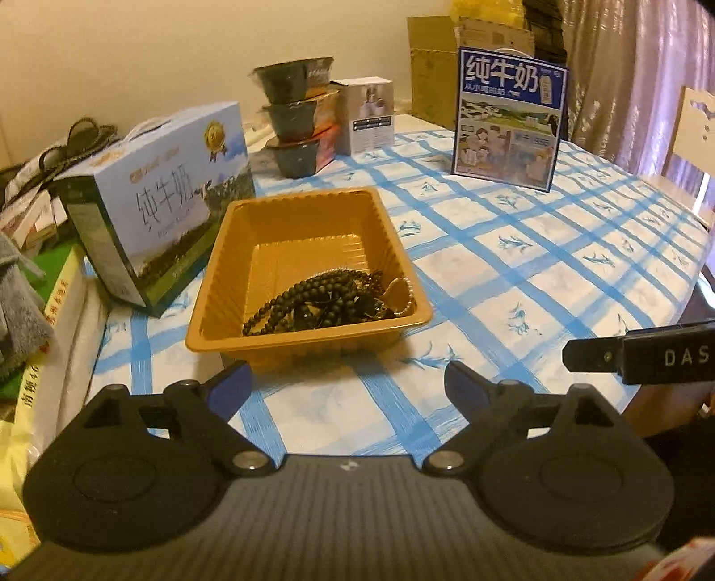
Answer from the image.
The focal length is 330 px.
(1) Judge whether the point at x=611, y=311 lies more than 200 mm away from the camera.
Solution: yes
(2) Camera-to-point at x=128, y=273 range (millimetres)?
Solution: around 333 mm
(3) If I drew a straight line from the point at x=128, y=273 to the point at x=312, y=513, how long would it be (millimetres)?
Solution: around 387 mm
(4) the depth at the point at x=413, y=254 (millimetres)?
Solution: around 448 mm
